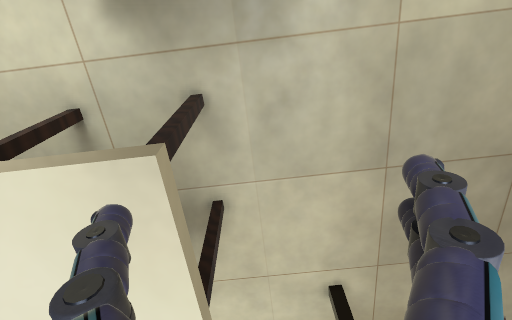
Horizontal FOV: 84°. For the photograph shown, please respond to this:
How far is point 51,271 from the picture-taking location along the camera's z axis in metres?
0.404

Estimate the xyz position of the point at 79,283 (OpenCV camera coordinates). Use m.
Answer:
(-0.038, 0.026, 0.061)

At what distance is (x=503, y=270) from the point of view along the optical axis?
3.473 feet

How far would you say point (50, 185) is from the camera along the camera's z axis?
0.346 m

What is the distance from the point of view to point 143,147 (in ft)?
1.184

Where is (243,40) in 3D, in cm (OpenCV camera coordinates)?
(-3.1, -29.9, 71.5)

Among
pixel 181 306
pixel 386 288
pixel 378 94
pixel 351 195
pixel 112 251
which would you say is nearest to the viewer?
pixel 112 251

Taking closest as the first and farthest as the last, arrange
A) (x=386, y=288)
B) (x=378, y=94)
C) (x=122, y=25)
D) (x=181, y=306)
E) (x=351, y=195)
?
(x=181, y=306)
(x=122, y=25)
(x=378, y=94)
(x=351, y=195)
(x=386, y=288)

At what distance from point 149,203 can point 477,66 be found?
86.8 centimetres

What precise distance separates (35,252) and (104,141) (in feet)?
1.600

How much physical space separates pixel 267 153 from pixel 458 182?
0.776 meters

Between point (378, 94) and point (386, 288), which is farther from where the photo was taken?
point (386, 288)

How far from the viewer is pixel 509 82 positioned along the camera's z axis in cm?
76.8

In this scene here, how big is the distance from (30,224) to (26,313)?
179 millimetres

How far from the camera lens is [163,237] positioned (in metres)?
0.382

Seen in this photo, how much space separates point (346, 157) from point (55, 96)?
83.0 cm

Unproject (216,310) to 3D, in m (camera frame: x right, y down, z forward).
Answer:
(-0.156, 0.594, 1.127)

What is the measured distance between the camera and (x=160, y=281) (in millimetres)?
416

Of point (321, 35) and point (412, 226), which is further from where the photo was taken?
point (321, 35)

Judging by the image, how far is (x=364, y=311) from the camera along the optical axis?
114.2 centimetres

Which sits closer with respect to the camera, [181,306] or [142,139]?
[181,306]

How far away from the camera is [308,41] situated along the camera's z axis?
0.718m

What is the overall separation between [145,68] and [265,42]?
31.6cm
